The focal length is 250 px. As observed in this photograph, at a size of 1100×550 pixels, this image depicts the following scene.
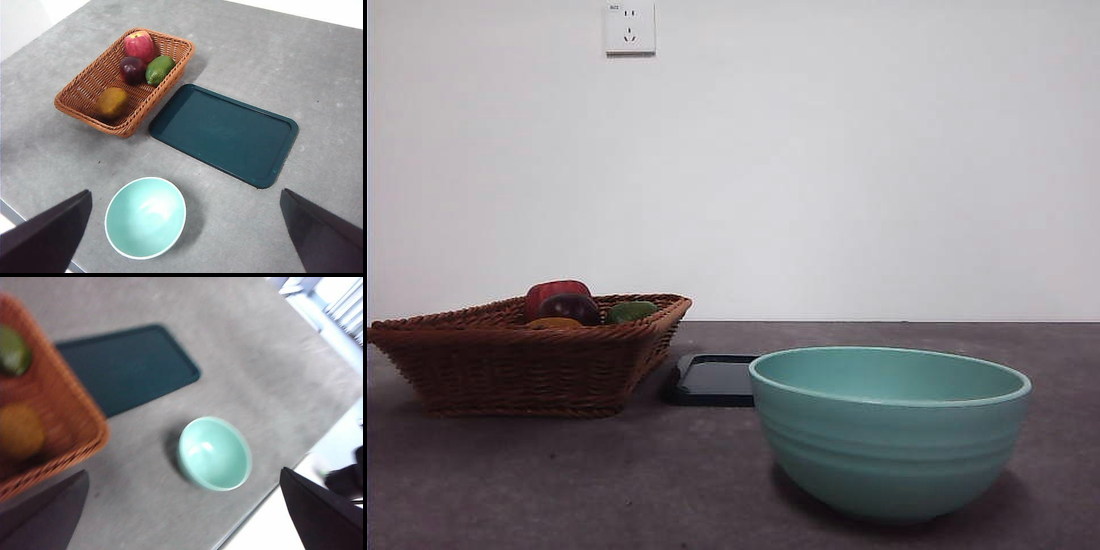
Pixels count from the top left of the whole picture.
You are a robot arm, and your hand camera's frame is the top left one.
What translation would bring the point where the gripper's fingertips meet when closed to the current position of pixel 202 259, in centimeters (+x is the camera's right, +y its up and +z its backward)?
(2.4, -15.6, -26.2)

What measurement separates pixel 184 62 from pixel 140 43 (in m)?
0.116

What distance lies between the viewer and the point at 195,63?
0.639 meters

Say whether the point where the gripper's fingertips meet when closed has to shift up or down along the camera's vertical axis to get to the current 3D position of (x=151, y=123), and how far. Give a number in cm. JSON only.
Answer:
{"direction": "up", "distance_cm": 5.5}

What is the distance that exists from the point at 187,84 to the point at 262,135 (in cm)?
20.9

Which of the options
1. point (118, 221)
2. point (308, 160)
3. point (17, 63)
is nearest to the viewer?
point (118, 221)

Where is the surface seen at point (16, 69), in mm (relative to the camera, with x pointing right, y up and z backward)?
(-462, 179, -698)

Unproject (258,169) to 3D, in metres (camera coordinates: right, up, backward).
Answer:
(0.128, -0.060, -0.454)

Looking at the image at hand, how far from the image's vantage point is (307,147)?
474 millimetres

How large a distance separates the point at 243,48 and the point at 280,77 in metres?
0.134

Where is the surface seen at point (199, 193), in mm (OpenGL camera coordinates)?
(23, -101, -445)

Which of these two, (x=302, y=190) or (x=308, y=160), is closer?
(x=302, y=190)

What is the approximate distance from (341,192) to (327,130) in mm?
125

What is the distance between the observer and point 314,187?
430 mm

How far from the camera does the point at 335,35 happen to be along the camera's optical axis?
0.646 metres

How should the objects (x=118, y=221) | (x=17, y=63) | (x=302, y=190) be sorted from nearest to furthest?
(x=118, y=221), (x=302, y=190), (x=17, y=63)

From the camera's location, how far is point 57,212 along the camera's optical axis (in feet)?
0.320

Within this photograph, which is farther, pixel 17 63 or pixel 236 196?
pixel 17 63

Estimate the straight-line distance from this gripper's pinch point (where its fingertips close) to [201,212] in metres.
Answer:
0.319

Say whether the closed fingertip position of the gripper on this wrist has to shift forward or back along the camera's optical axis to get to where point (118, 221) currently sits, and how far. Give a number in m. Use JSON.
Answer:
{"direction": "forward", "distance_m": 0.276}

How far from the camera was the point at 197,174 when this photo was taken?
466mm

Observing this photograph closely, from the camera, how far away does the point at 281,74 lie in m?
0.587

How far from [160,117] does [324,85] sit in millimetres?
360

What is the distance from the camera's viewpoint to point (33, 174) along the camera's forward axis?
49.9cm

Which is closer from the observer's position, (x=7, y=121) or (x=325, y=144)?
(x=325, y=144)

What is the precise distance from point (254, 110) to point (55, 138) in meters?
0.423

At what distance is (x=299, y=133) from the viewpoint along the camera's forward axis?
1.618 ft
